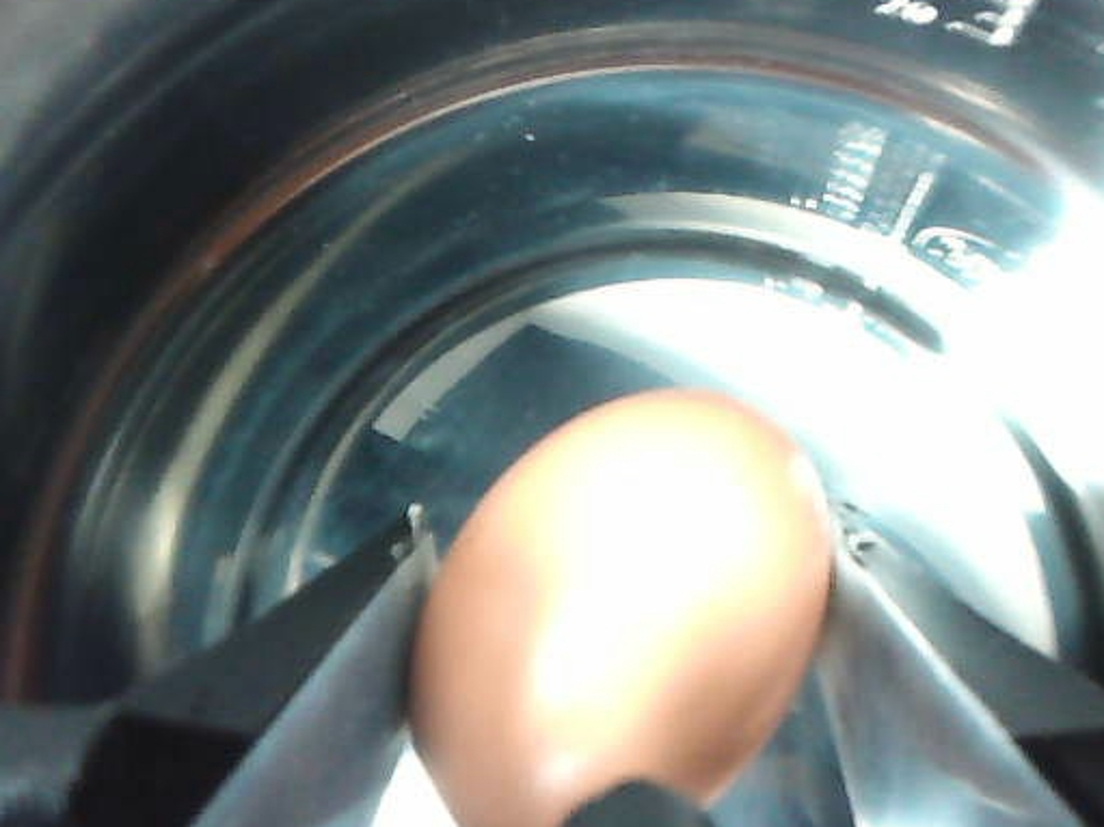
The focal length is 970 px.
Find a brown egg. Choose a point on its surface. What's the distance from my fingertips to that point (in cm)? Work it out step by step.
Where the fingertips would meet: at (621, 532), depth ≈ 13.4 cm
Brown egg: at (621, 622), depth ≈ 9.9 cm
Forward = object depth − fingertip depth = 9.9 − 13.4 = -3.5 cm
Right of the fingertips ≈ 0.0 cm
Down from the fingertips ≈ 0.2 cm
Total distance = √(forward² + right² + down²) = √((-3.5)² + 0.0² + 0.2²) = 3.5 cm
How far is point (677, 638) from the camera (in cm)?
9.9
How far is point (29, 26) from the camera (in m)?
0.10
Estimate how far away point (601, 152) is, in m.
0.15
